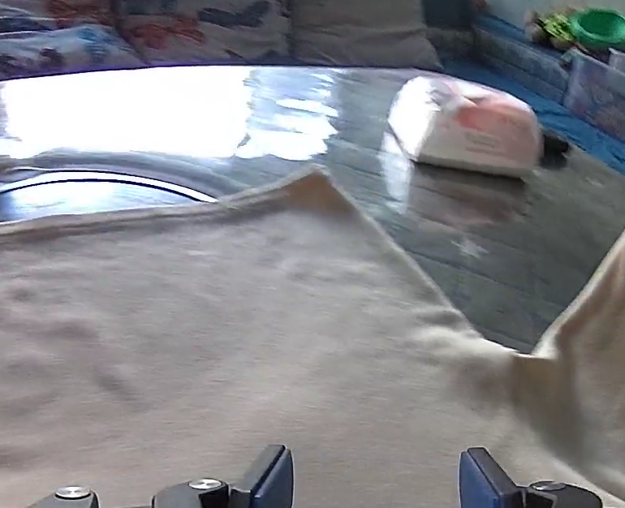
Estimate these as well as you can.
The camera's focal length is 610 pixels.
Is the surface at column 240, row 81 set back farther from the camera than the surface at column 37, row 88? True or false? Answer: True.
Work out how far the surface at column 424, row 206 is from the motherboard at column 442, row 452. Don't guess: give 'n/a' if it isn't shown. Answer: n/a
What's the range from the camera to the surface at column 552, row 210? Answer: 48.7 centimeters.
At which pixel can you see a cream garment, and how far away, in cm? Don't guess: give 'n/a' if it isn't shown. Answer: column 179, row 344, 27.0 centimeters
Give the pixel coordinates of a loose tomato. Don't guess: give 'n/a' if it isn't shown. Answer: n/a
